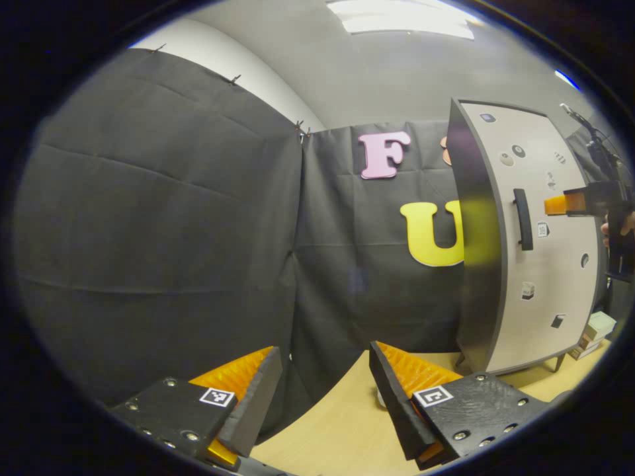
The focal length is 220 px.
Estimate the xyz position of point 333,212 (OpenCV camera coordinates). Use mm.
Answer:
(86, -154, 1116)

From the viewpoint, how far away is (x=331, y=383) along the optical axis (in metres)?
0.975

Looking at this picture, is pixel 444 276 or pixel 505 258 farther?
pixel 444 276

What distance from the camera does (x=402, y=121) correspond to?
111.3cm

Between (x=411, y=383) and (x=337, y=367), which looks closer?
(x=411, y=383)

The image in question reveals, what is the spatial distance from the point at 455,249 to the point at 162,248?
116.3 cm

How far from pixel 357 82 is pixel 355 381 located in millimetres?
3054

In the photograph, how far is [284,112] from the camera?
1.905 m

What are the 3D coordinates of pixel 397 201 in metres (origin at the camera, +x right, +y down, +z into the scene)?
(0.406, -0.215, 1.012)

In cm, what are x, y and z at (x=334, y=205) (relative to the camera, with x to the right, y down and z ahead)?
(9.0, -19.6, 112.4)

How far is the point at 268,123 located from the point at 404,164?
830 mm

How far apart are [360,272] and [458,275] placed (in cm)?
48.6

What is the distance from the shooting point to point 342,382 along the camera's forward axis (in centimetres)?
59.5

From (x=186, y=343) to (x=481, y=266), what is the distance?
0.981m

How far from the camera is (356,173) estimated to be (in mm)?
1133

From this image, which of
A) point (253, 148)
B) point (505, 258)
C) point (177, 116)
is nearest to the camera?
point (505, 258)

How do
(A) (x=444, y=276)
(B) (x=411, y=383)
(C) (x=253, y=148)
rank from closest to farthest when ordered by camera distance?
(B) (x=411, y=383)
(A) (x=444, y=276)
(C) (x=253, y=148)

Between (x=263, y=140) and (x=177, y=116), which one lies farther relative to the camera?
(x=263, y=140)

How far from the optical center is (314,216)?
1141 mm

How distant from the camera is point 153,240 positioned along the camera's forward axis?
0.515 metres

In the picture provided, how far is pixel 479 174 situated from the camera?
424 millimetres

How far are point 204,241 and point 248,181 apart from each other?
1.266ft

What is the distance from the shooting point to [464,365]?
512 millimetres
